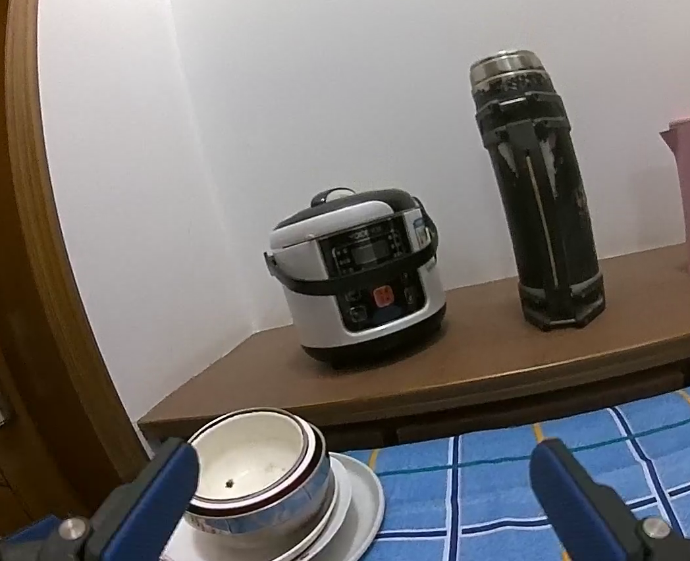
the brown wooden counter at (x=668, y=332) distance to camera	31.8 cm
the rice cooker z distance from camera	46.1 cm
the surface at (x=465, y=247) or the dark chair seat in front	can't see any dark chair seat
